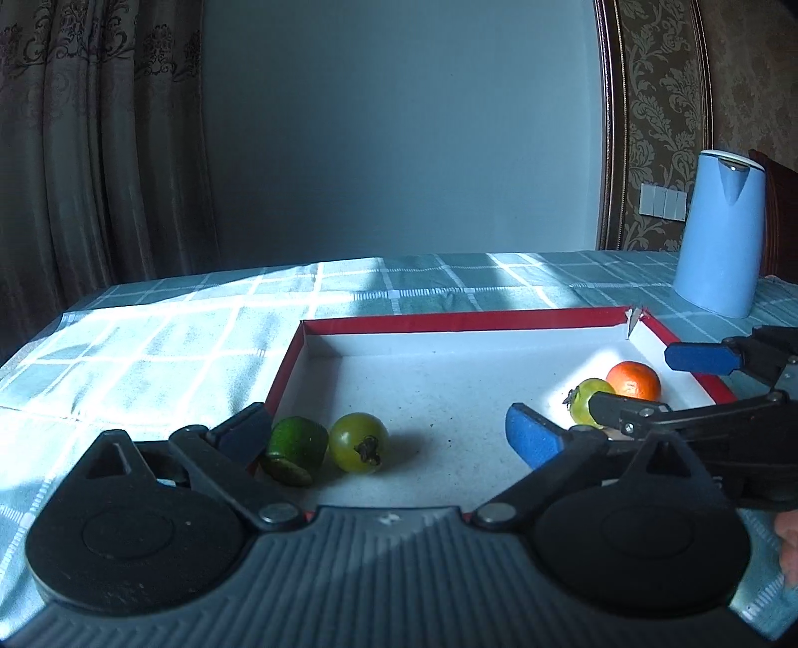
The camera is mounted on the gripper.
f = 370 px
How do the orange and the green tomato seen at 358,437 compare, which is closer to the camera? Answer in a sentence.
The green tomato is nearer the lens.
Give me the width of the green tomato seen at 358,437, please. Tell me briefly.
Maybe 1.2 inches.
